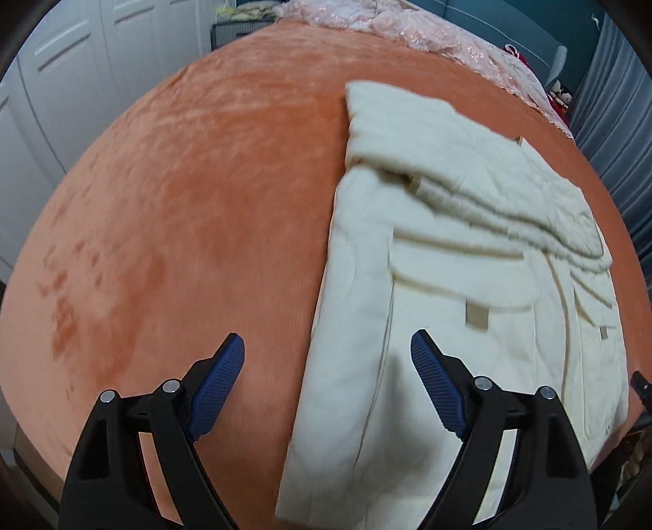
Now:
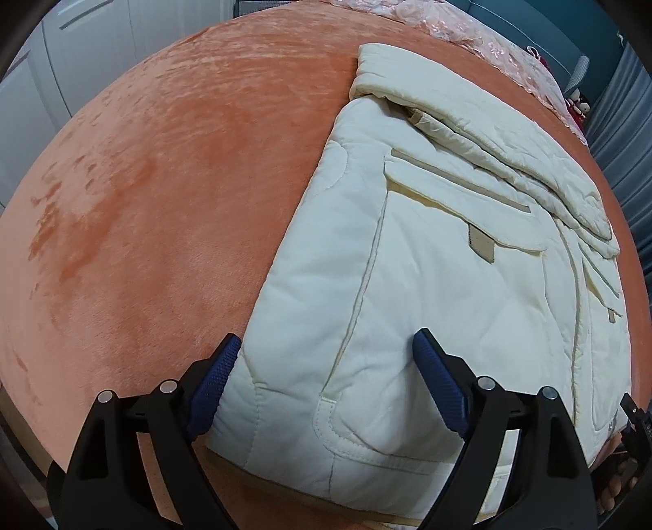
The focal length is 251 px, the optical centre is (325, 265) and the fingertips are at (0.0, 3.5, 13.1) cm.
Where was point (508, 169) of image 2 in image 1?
[502, 221]
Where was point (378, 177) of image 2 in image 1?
[384, 274]
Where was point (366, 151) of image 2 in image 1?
[370, 246]
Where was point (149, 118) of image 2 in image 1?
[144, 199]
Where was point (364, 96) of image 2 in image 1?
[360, 164]
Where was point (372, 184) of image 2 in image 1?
[379, 285]
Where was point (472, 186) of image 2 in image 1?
[469, 249]
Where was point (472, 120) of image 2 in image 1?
[467, 174]
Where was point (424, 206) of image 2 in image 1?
[427, 297]
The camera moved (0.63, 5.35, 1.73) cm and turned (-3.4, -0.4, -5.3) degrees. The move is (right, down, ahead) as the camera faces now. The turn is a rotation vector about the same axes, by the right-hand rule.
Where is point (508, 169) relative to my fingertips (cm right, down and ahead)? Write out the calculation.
Match in image 1: (502, 221)
Lens distortion: too large to triangulate
Depth ≈ 17.7 cm
Right of the camera ≈ 17.4 cm
Down from the camera ≈ -9.0 cm
Offset = (right, down, depth) − fingertips = (17.4, -9.0, 17.7) − (0.0, 3.5, 13.1) = (17.4, -12.5, 4.6) cm
If I closed now, would that point be between the fingertips? no
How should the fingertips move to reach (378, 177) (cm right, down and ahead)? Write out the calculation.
Match in image 1: (384, 274)
Lens distortion: small
Without the rotation = (384, 274) rotated by (3.4, 0.4, 5.3) degrees = (385, 265)
Shift in y = 265 − 177 = 88 px
Pixels from centre = 265 − 265 = 0 px
Depth = (focal length × move down − pixels from centre × move ahead) ÷ shift = (251 × 5.35 − 0 × 1.73) ÷ 88 = (1342.85 − 0) ÷ 88 = 1342.85 ÷ 88 = 15.3 cm
Right of the camera ≈ 3.5 cm
Down from the camera ≈ -5.7 cm
Offset = (right, down, depth) − fingertips = (3.5, -5.7, 15.3) − (0.0, 3.5, 13.1) = (3.5, -9.2, 2.2) cm
If I closed now, would that point be between the fingertips? no
